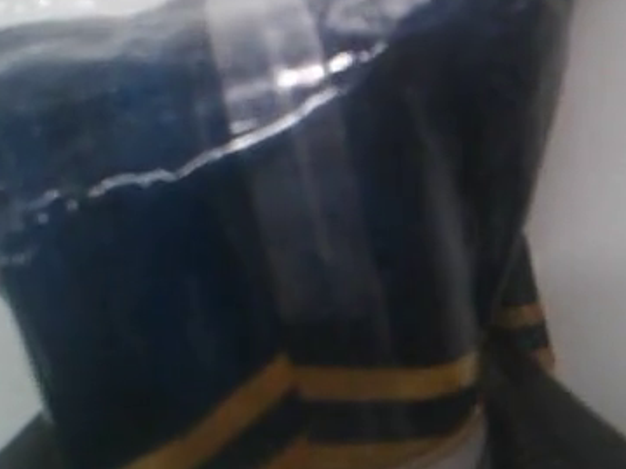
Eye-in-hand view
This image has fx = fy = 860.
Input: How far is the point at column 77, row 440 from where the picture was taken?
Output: I'd say 79 millimeters.
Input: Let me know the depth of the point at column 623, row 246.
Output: Maybe 116 millimeters.
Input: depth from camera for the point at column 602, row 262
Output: 117 millimeters or so.
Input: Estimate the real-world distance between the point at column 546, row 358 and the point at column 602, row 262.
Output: That's roughly 15 millimeters.
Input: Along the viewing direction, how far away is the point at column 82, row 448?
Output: 79 millimeters or so.
